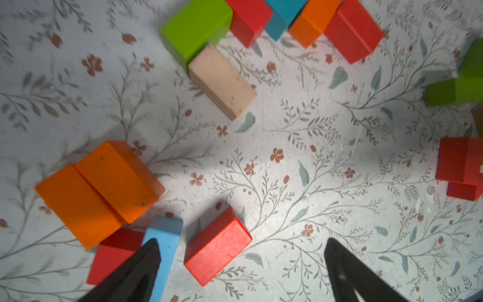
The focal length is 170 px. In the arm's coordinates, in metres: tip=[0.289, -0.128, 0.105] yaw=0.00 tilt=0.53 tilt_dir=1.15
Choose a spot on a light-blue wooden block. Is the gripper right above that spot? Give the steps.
Light-blue wooden block: at (167, 235)
Where the gripper would land: (222, 201)
Error right in the image: about -0.050 m
Error up in the image: about -0.016 m
Image right, in the arm's axes = (cos(yaw), sin(yaw)) = (cos(0.00), sin(0.00)) = (1.000, 0.000)
Image up, in the arm's axes = (-sin(yaw), cos(yaw)) = (0.000, 1.000)
Move = error right * image right + error up * image up = -0.050 * (1.000, 0.000) + (-0.016) * (0.000, 1.000) = (-0.050, -0.016) m
New position = tip + move = (0.289, -0.128) + (-0.050, -0.016) = (0.239, -0.144) m
Distance to move = sqrt((-0.050)^2 + (-0.016)^2) = 0.052 m
Lined up (within 0.02 m)? 0.052 >= 0.02, so no
